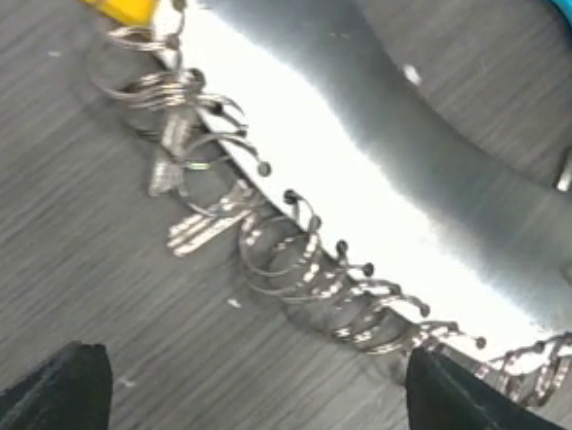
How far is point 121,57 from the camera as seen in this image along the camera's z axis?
19.7cm

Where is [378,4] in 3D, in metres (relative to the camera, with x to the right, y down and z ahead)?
(0.025, -0.057, 0.214)

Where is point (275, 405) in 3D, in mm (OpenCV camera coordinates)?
(-3, 51, 202)

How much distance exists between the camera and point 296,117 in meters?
0.20

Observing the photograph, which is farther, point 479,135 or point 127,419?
point 479,135

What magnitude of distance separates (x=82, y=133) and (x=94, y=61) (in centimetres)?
1.8

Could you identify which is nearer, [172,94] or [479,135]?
[172,94]

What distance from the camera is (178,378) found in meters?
0.20

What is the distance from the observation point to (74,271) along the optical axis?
191mm

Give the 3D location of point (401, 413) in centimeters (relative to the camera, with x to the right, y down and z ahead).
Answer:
(3.2, 5.5, 21.0)

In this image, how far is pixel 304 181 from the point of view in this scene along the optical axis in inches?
7.88

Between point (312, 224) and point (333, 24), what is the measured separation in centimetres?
5.5

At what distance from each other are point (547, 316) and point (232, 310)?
0.09 meters

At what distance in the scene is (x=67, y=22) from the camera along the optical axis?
19.4 cm

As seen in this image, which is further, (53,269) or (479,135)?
(479,135)

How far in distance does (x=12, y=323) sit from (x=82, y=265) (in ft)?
0.07

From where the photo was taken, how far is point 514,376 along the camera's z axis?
0.22m

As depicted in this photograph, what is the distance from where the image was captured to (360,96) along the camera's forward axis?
20.9 cm

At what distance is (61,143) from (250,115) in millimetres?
48

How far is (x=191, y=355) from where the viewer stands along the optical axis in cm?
19.7

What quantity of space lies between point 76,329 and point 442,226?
0.331ft
